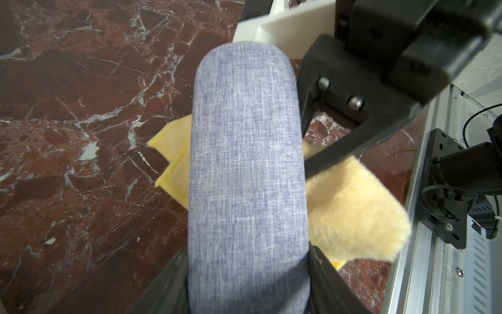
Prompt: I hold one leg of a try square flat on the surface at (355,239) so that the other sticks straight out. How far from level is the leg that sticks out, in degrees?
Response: 45°

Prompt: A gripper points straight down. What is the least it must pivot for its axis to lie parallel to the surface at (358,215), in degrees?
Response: 60°

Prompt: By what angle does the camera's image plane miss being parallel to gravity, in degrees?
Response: 61°

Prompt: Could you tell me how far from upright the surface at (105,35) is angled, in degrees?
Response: 90°

